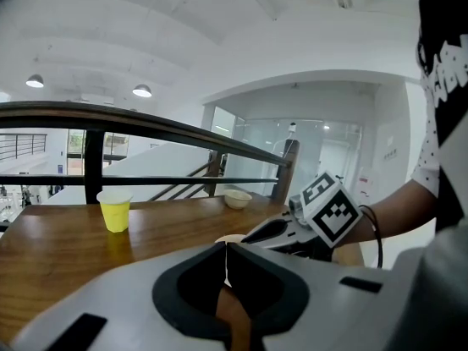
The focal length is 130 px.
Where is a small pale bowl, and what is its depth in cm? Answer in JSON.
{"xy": [237, 200], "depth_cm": 48.0}
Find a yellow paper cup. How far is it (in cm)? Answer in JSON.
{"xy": [115, 200], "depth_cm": 20.4}
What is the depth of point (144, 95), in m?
2.74
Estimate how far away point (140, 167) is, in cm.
167.9
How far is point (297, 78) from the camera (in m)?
1.30
